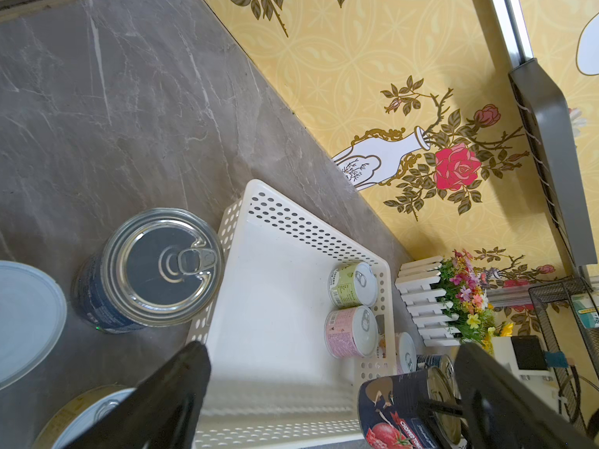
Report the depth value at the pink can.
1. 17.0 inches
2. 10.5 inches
1. 17.0 inches

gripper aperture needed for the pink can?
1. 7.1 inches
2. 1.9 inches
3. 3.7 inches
3. 3.7 inches

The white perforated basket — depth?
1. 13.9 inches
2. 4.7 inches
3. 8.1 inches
1. 13.9 inches

